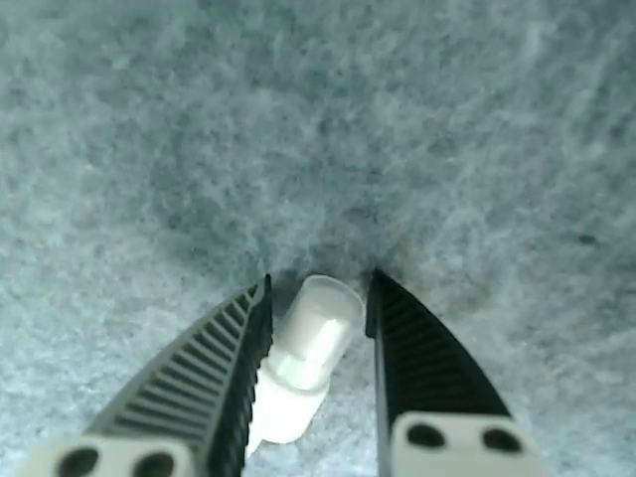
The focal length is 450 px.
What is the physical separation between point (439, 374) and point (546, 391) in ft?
0.256

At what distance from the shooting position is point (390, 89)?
10.1 centimetres

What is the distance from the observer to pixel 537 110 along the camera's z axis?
10.5cm

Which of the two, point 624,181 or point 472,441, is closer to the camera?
point 472,441

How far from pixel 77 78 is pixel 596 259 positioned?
138 mm

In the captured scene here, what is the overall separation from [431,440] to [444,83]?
74 mm

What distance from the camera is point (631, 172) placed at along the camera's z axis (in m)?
0.114

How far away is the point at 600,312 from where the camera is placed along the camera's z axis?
5.25 inches

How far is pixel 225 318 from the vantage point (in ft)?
0.354

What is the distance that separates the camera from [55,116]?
0.322ft

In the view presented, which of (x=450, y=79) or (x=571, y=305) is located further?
(x=571, y=305)

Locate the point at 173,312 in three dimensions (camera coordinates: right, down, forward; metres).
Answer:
(-0.039, 0.019, 0.122)

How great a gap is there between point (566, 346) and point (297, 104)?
109 mm

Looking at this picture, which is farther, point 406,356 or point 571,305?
point 571,305

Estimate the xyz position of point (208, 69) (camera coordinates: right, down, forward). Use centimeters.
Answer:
(-2.3, -3.7, 9.6)

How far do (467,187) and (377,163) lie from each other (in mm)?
24

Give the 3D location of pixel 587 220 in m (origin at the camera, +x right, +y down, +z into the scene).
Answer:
(0.072, -0.006, 0.119)

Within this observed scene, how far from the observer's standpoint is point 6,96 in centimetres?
9.6

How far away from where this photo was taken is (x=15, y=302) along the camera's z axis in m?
0.117

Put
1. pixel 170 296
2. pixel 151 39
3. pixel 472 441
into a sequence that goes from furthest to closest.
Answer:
pixel 170 296, pixel 151 39, pixel 472 441

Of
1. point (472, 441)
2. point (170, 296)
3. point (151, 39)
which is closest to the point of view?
point (472, 441)

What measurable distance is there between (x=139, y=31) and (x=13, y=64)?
0.091 feet

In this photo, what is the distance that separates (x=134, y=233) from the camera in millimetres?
111
